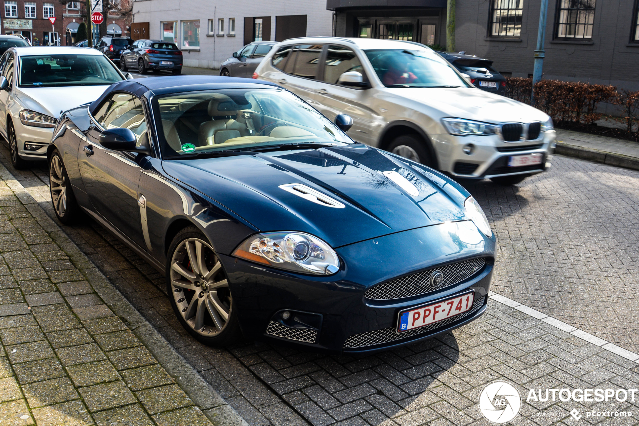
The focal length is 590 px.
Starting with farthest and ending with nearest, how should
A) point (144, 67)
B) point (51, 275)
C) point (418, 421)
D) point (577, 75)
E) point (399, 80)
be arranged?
point (144, 67) > point (577, 75) > point (399, 80) > point (51, 275) > point (418, 421)

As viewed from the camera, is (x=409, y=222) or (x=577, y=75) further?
(x=577, y=75)

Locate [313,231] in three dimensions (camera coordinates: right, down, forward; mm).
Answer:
(-31, 96, 3135)

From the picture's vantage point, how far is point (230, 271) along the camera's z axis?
317 cm

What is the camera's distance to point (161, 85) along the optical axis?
15.0ft

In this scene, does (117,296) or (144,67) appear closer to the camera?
(117,296)

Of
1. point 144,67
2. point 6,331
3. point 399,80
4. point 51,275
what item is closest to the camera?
point 6,331

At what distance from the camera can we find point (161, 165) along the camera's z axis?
396cm

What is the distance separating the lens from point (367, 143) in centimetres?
761

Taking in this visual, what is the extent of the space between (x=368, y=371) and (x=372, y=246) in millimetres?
741

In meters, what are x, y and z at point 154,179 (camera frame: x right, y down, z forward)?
(-1.09, -0.22, 3.92)

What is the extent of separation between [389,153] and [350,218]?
147cm

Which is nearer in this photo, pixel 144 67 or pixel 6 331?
pixel 6 331

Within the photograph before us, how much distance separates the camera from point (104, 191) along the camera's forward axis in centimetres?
467

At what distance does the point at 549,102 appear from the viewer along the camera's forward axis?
1342 cm

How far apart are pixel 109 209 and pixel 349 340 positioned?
2.47 meters

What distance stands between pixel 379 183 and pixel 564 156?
27.3ft

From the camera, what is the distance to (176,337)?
3656 mm

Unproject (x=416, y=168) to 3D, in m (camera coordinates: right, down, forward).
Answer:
(0.70, -0.32, 4.26)

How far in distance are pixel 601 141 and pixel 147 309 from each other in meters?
10.5

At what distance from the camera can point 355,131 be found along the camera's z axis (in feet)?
25.7

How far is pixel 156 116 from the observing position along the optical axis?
4.25 metres

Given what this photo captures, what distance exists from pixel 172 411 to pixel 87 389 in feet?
1.53
